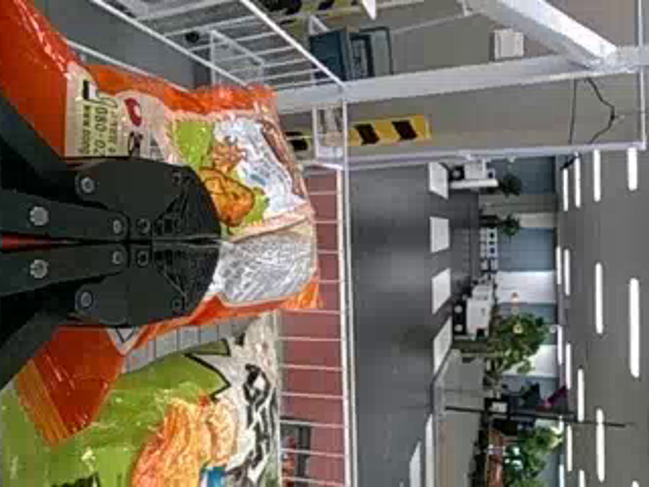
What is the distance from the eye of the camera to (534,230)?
1028.7 cm

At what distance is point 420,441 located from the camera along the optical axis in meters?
5.745

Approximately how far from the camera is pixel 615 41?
1.627 meters

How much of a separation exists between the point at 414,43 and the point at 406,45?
0.038 m

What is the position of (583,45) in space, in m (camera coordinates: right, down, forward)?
(0.171, -0.131, 0.273)

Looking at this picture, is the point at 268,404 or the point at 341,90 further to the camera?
the point at 341,90

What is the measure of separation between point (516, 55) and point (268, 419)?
191.1cm

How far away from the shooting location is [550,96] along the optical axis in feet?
5.682

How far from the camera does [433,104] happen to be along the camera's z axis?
1.935 m

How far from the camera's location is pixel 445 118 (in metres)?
1.914

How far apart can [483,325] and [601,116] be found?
705.3cm

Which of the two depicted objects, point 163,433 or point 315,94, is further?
point 315,94

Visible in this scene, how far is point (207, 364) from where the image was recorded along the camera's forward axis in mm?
304

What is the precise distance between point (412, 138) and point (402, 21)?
1.776 ft

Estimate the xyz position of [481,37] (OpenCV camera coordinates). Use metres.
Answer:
(0.684, -0.897, 1.841)

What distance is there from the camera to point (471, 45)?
186.0 cm

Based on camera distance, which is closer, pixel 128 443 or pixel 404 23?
pixel 128 443

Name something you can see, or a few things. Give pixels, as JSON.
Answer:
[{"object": "orange bag", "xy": [268, 264]}]
